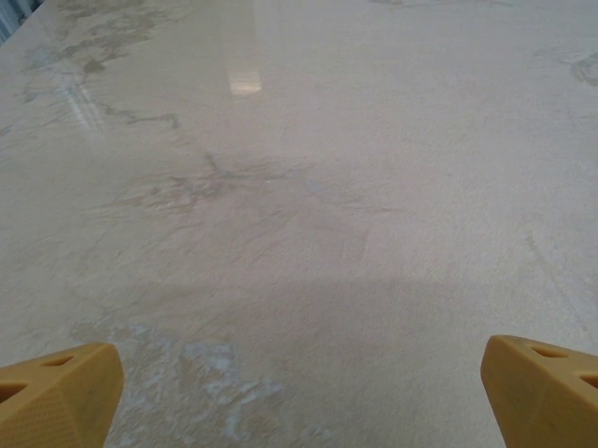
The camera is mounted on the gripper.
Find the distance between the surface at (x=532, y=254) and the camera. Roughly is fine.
7 inches.
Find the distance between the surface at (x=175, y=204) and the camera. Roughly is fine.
8 inches.
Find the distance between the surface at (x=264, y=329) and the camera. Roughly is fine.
6 inches.
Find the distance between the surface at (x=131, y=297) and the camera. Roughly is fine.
6 inches.
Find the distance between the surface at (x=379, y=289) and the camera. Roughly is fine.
6 inches.
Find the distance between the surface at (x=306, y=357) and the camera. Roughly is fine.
6 inches.
